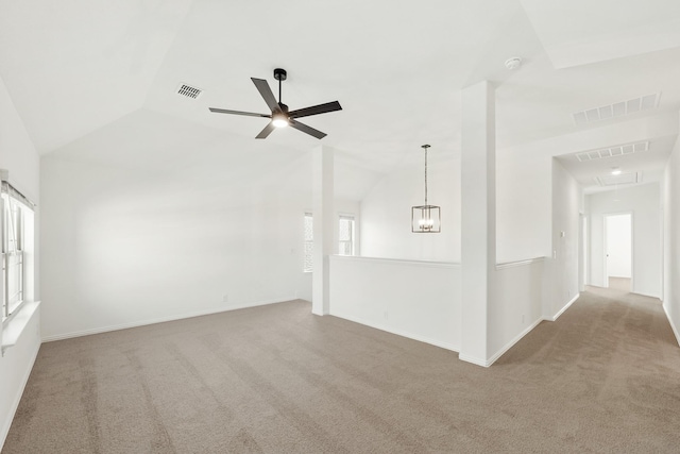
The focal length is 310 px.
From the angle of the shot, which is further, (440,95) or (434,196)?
(434,196)

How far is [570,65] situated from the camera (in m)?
2.92

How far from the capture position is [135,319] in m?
4.86

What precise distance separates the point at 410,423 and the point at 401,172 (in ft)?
19.3

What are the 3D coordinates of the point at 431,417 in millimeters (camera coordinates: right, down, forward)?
(713, 1476, 2371)

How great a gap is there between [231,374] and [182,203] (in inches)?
132

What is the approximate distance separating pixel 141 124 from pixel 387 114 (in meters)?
3.24

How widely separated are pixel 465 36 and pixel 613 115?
2.86 m

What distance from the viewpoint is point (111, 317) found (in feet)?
15.3

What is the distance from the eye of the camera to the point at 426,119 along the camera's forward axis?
4324mm

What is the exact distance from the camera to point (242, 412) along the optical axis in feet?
8.11

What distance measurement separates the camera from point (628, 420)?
233 cm

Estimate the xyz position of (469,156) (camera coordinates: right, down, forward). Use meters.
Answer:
(1.46, -0.79, 3.46)

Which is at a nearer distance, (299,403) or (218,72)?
(299,403)

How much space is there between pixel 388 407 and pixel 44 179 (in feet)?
17.0

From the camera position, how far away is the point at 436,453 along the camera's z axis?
199 cm

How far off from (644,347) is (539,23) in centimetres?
407

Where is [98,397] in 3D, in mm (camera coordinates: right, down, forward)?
(-2160, 1519, 2730)

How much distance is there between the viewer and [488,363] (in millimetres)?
3285

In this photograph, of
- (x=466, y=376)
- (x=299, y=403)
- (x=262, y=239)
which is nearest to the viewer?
(x=299, y=403)

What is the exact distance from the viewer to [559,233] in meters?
5.39

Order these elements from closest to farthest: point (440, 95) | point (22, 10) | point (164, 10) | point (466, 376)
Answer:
1. point (22, 10)
2. point (164, 10)
3. point (466, 376)
4. point (440, 95)

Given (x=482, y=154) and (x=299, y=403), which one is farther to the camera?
(x=482, y=154)
